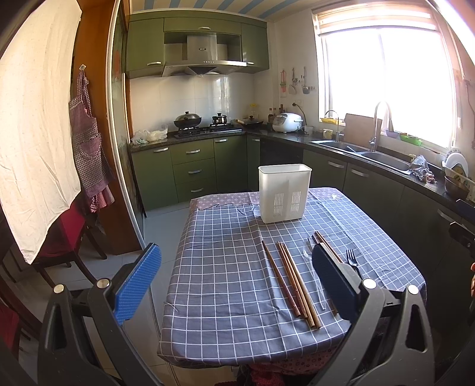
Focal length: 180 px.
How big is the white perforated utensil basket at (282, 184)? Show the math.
Real size ≈ 16.1 cm
Opposite edges: (284, 164), (286, 220)
Size in the image = √((286 - 284)² + (220 - 164)²) = 56 px
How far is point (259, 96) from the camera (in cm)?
227.5
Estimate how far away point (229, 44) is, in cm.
182.8
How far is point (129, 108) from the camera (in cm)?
170.4
